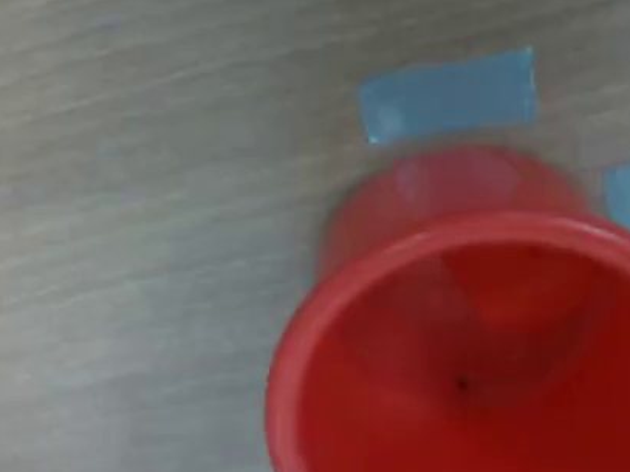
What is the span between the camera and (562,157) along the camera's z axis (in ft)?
0.805

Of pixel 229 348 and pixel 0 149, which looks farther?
pixel 229 348

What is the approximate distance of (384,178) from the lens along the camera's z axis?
241 mm

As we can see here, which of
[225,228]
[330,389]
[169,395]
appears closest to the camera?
[330,389]

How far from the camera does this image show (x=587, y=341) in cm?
25.5

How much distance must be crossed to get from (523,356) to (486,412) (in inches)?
0.75

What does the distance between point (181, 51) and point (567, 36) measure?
0.095m

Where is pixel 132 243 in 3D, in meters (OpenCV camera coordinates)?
(-0.050, 0.002, 0.259)

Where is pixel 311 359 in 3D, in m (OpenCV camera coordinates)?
(-0.001, 0.024, 0.186)

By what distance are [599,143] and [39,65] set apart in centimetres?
14.4

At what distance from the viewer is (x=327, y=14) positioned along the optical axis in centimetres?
23.3

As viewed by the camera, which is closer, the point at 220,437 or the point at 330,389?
the point at 330,389

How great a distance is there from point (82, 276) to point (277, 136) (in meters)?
0.069

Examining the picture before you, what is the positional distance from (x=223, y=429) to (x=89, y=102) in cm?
10.5

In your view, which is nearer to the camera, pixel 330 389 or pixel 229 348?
pixel 330 389

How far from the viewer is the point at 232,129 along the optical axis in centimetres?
24.5

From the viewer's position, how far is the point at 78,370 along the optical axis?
27.6 centimetres

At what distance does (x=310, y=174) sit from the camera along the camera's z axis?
0.250 m

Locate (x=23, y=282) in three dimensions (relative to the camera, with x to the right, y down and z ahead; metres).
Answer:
(-0.081, 0.013, 0.265)

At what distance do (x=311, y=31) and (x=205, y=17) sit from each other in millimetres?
27

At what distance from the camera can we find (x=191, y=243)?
0.849ft

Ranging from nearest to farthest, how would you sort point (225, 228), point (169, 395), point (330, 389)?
point (330, 389) < point (225, 228) < point (169, 395)

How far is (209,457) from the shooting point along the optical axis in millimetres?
287
